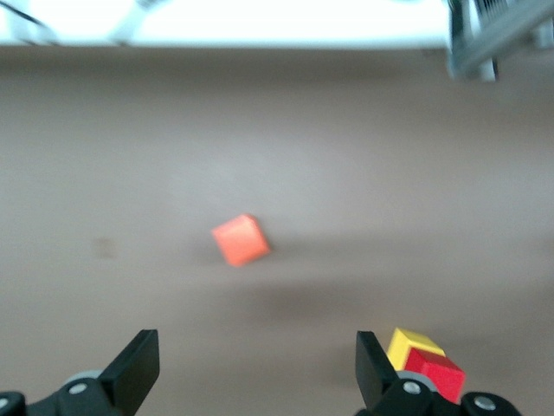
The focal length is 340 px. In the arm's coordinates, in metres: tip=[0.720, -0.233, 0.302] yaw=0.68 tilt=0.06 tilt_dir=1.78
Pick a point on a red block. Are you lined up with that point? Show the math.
Red block: pixel (447, 376)
Going straight down, the gripper lands at: (266, 253)
Offset right in the image ≈ 0.210 m
Offset up in the image ≈ -0.147 m
Image right, in the arm's axes = (cos(yaw), sin(yaw)) = (cos(0.68), sin(0.68)) = (0.778, 0.629)
Image up, in the arm's axes = (-sin(yaw), cos(yaw)) = (-0.629, 0.778)
Move = offset right × image right + offset up × image up = 0.210 × (0.778, 0.629) + (-0.147) × (-0.629, 0.778) = (0.256, 0.018) m
Goal = tip + move = (0.720, -0.233) + (0.256, 0.018) = (0.976, -0.215) m
Distance to move = √(0.256² + 0.018²) = 0.257 m
Lined up (within 0.02 m)? 0.257 ≥ 0.02, so no
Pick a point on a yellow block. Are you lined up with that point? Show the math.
Yellow block: pixel (404, 340)
Going straight down, the gripper lands at: (266, 253)
Offset right in the image ≈ 0.183 m
Offset up in the image ≈ -0.128 m
Image right, in the arm's axes = (cos(yaw), sin(yaw)) = (cos(0.68), sin(0.68)) = (0.778, 0.629)
Image up, in the arm's axes = (-sin(yaw), cos(yaw)) = (-0.629, 0.778)
Move = offset right × image right + offset up × image up = 0.183 × (0.778, 0.629) + (-0.128) × (-0.629, 0.778) = (0.223, 0.016) m
Goal = tip + move = (0.720, -0.233) + (0.223, 0.016) = (0.943, -0.217) m
Distance to move = √(0.223² + 0.016²) = 0.224 m
Lined up (within 0.02 m)? 0.224 ≥ 0.02, so no
